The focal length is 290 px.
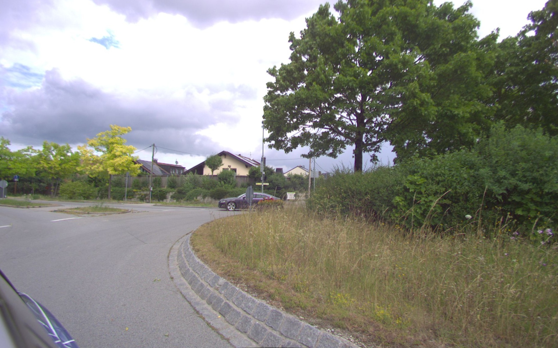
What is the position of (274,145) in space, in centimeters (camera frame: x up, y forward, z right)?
(106, 1155, 0)

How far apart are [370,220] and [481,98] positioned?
614cm

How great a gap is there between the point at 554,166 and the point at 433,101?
3.14 metres

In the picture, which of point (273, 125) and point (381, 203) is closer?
point (381, 203)

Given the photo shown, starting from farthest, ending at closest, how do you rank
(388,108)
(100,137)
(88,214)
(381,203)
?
1. (100,137)
2. (88,214)
3. (388,108)
4. (381,203)

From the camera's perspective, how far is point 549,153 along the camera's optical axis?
4.83 meters

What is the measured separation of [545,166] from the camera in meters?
4.85

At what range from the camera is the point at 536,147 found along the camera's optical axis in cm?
521

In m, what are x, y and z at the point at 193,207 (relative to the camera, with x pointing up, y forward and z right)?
(-2.96, 25.50, -7.09)

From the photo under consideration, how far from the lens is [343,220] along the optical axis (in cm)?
757

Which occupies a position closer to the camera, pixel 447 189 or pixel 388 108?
pixel 447 189

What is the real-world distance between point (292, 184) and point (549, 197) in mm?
27835

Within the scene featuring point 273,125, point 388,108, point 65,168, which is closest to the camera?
point 388,108

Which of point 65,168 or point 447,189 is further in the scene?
point 65,168

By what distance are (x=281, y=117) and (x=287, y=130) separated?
63 centimetres

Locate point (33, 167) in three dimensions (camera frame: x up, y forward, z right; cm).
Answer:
(60, 3049, -2538)

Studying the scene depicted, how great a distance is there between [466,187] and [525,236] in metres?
1.16

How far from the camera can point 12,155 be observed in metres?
37.2

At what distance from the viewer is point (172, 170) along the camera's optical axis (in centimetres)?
6310

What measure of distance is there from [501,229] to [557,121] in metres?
10.3

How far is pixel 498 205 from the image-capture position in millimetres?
5324

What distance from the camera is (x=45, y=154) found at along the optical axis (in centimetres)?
3069

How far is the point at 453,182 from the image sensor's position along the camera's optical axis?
556cm
